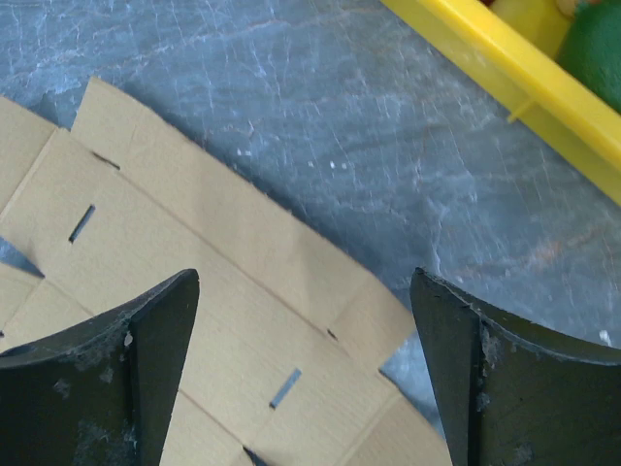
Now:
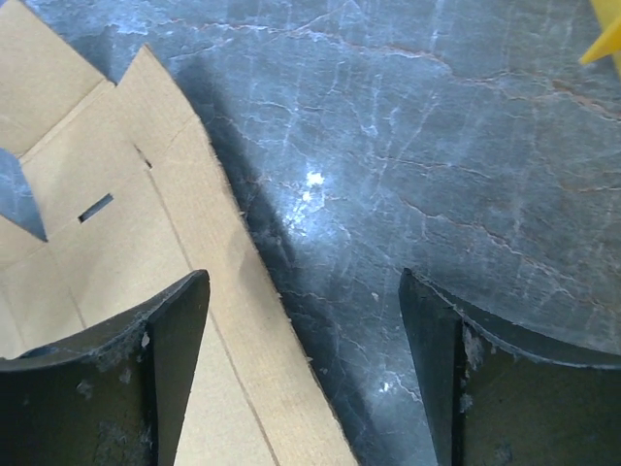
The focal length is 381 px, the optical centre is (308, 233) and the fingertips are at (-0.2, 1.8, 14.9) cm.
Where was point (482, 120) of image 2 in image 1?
[318, 40]
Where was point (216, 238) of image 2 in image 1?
[192, 179]
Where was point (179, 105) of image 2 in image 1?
[131, 105]
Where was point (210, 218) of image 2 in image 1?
[182, 168]
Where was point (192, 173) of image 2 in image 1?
[156, 147]
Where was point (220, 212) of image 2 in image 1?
[188, 157]
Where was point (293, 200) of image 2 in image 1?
[233, 137]
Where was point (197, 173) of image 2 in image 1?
[160, 144]
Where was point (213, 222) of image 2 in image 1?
[186, 169]
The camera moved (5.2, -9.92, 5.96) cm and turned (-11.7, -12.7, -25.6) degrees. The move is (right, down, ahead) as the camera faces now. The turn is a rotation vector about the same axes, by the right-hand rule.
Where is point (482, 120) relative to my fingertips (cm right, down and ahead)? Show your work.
Same point in image 1: (318, 40)
Lens distortion: small
With the camera's turn undone = (318, 40) rotated by (11.7, 12.7, 25.6) degrees = (530, -34)
Parallax in y = -34 − 120 = -154 px
Pixels from centre = -34 − 233 = -267 px
Depth = (focal length × move down − pixels from centre × move ahead) / parallax = (381 × (-9.92) − (-267) × 5.96) / (-154) = (-3779.52 − (-1591.32)) / (-154) = -2188.2 / (-154) = 14.2 cm
Right of the camera = (x − centre x) × depth / focal length = (482 − 308) × 14.2 / 381 = 6.5 cm
Down from the camera = (y − centre y) × depth / focal length = (120 − 233) × 14.2 / 381 = -4.2 cm
Offset = (right, down, depth) − fingertips = (6.5, -4.2, 14.2) − (-0.2, 1.8, 14.9) = (6.7, -6.0, -0.7) cm
If I closed now, would that point be between the fingertips? no
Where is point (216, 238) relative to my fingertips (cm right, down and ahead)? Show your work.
Same point in image 1: (192, 179)
Lens distortion: small
With the camera's turn undone = (192, 179) rotated by (11.7, 12.7, 25.6) degrees = (326, 73)
Parallax in y = 73 − 238 = -165 px
Pixels from centre = 73 − 233 = -160 px
Depth = (focal length × move down − pixels from centre × move ahead) / parallax = (381 × (-9.92) − (-160) × 5.96) / (-165) = (-3779.52 − (-953.6)) / (-165) = -2825.92 / (-165) = 17.1 cm
Right of the camera = (x − centre x) × depth / focal length = (216 − 308) × 17.1 / 381 = -4.1 cm
Down from the camera = (y − centre y) × depth / focal length = (238 − 233) × 17.1 / 381 = 0.2 cm
Offset = (right, down, depth) − fingertips = (-4.1, 0.2, 17.1) − (-0.2, 1.8, 14.9) = (-3.9, -1.6, 2.2) cm
If I closed now, would that point be between the fingertips? no
